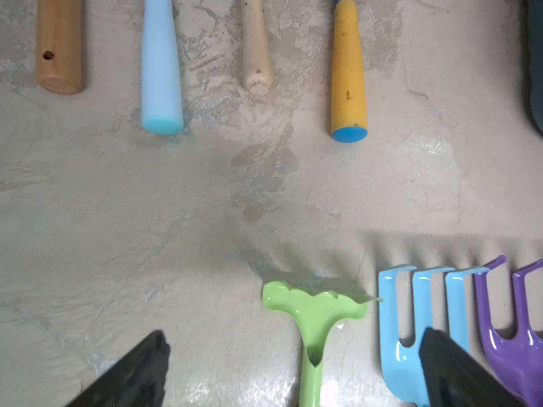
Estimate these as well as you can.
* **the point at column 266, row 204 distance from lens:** 18.9 cm.
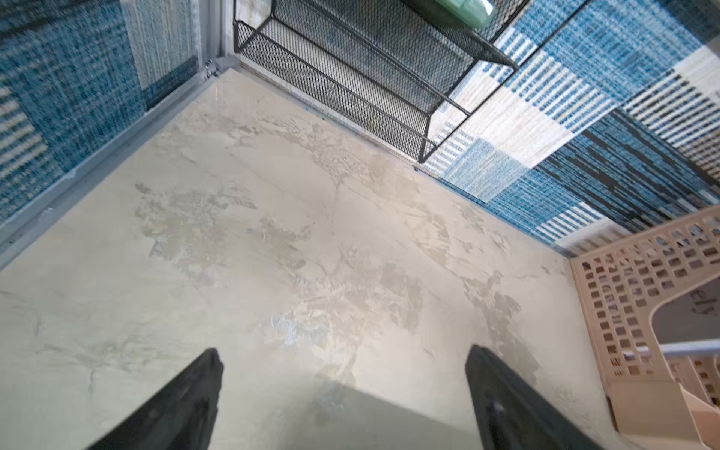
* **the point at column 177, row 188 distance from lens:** 31.1 cm.
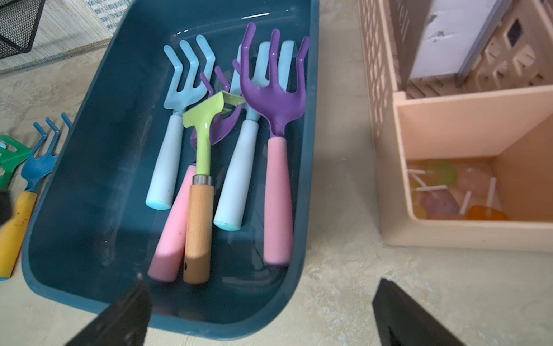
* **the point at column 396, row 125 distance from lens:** 13.7 cm.
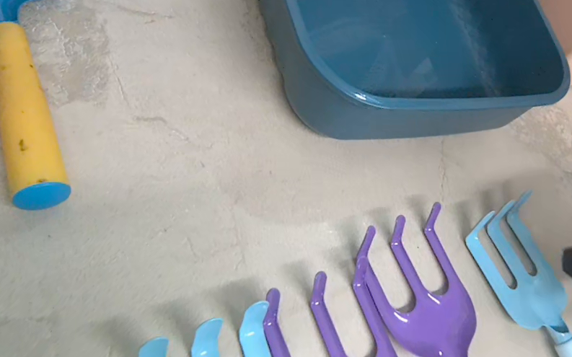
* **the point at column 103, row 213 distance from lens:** 28.5 cm.
